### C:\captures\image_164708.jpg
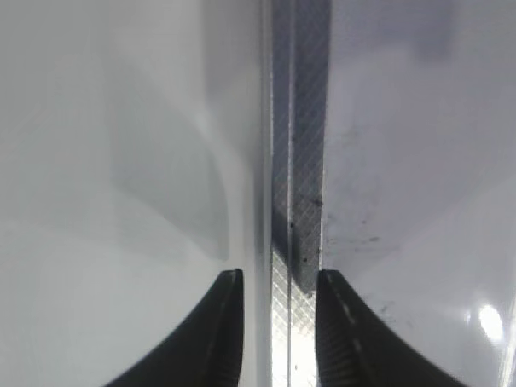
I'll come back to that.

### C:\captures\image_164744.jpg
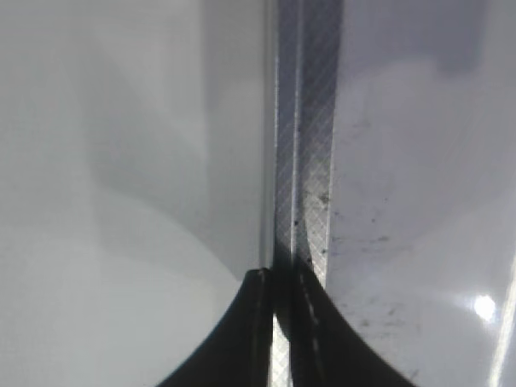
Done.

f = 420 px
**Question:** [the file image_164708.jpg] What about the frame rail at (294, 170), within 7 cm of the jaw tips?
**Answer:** yes

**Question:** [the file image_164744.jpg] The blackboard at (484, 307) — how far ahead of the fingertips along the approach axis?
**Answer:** approximately 1.1 cm

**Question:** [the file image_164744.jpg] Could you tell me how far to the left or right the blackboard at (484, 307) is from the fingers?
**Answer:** right: 6.5 cm

